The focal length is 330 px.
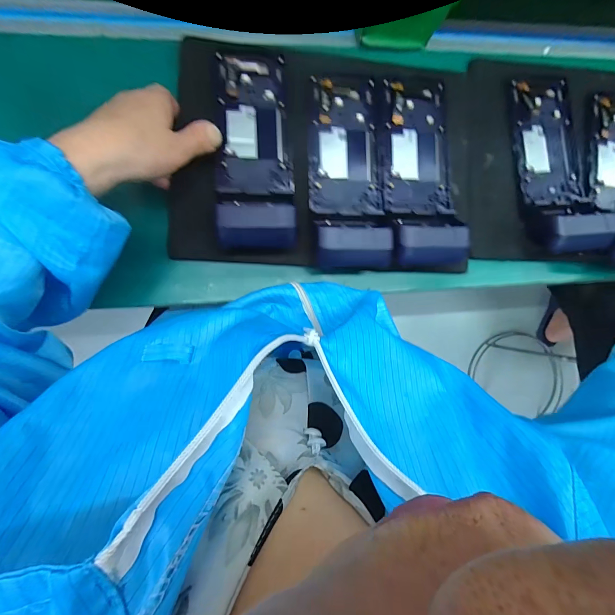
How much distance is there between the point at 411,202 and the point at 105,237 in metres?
0.308

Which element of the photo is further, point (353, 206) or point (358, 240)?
point (353, 206)

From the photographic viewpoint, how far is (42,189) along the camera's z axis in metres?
0.216

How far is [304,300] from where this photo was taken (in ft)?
1.092

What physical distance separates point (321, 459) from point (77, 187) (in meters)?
0.248

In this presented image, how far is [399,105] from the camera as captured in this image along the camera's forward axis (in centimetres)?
37.6

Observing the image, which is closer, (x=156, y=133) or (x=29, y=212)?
(x=29, y=212)

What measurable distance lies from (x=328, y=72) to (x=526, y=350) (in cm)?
126.6

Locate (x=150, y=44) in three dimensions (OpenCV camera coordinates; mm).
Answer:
(-178, -297, 371)

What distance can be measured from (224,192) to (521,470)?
340mm

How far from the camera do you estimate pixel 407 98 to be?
38.0cm

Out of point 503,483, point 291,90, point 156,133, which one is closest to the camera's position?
point 503,483

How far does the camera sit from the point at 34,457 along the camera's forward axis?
174 millimetres

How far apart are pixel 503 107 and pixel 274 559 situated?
1.673ft

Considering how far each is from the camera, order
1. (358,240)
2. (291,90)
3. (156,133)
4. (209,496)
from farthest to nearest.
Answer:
(291,90)
(358,240)
(156,133)
(209,496)

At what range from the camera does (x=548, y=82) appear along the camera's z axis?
40.3 centimetres

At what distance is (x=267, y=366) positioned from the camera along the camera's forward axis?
247 mm

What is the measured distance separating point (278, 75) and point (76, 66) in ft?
0.757

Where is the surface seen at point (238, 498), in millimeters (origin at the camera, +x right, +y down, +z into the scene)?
(-36, 101, 173)

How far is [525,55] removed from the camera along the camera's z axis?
1.389ft

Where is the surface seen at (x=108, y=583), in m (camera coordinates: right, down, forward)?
(-0.069, 0.095, 0.113)

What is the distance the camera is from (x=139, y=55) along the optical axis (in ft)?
1.231

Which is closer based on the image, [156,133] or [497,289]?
[156,133]
